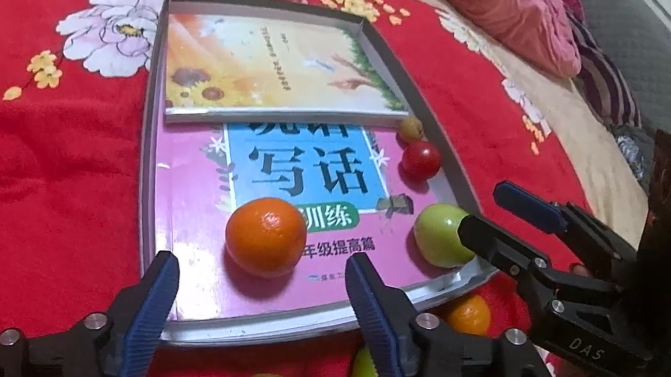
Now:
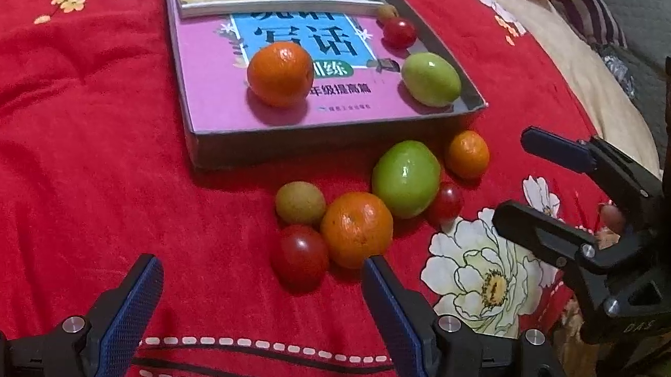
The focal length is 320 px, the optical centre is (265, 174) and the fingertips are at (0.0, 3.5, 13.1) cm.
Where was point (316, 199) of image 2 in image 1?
out of view
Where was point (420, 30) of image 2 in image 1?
[445, 157]
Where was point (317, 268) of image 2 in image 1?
out of view
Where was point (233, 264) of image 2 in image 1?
out of view
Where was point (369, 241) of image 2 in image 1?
out of view
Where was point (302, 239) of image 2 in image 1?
out of view
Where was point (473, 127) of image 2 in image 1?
[479, 293]
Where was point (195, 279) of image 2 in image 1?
out of view
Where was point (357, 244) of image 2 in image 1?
out of view
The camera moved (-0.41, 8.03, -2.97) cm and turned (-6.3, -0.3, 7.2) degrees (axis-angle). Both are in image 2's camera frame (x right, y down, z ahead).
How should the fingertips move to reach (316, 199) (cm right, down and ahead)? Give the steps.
Match in image 1: out of view, so can't triangulate
Estimated depth ≈ 16.9 cm
Right of the camera = (x − centre x) × depth / focal length = (316 − 265) × 16.9 / 320 = 2.7 cm
Down from the camera = (y − centre y) × depth / focal length = (199 − 174) × 16.9 / 320 = 1.3 cm
From the fingertips = (right, down, depth) − fingertips = (2.7, 1.3, 16.9) − (0.0, 3.5, 13.1) = (2.7, -2.2, 3.8) cm
Would the fingertips close on that exact spot? no
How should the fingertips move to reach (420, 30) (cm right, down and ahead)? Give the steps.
Match in image 1: (445, 157)
Lens distortion: too large to triangulate
Estimated depth ≈ 25.8 cm
Right of the camera ≈ 14.9 cm
Down from the camera ≈ -13.8 cm
From the fingertips = (right, down, depth) − fingertips = (14.9, -13.8, 25.8) − (0.0, 3.5, 13.1) = (14.9, -17.3, 12.7) cm
Would the fingertips close on that exact spot? no
